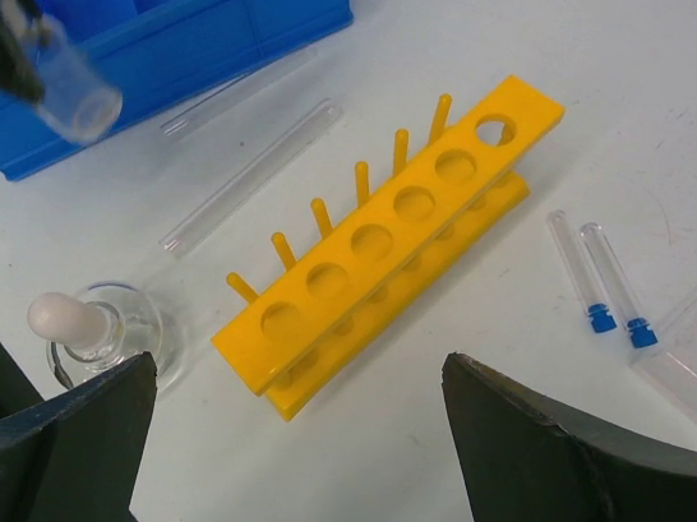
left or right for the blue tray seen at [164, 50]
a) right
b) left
b) left
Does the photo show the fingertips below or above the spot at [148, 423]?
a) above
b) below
a) above
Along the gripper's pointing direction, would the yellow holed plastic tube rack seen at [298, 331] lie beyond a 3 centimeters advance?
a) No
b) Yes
b) Yes
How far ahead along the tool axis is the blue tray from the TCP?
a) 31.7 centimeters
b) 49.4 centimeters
a) 31.7 centimeters
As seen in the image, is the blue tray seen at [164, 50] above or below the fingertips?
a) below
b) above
b) above
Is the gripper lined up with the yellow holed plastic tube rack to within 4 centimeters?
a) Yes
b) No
b) No
